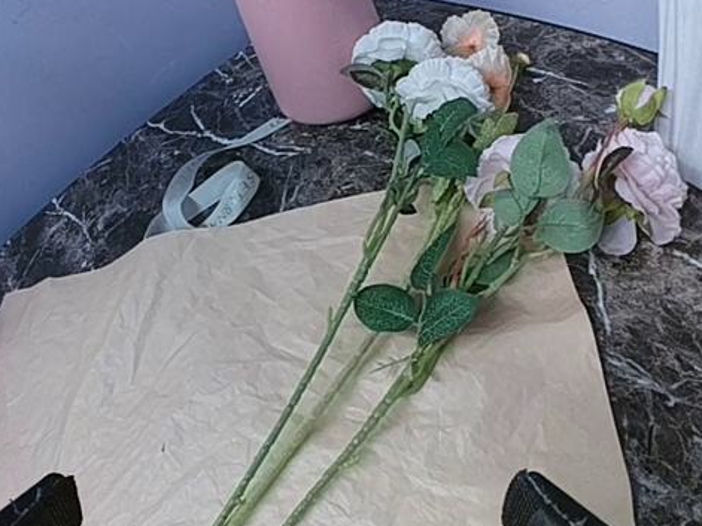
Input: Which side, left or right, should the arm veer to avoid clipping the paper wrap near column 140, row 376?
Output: right
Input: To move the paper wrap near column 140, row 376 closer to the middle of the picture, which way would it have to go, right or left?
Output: right
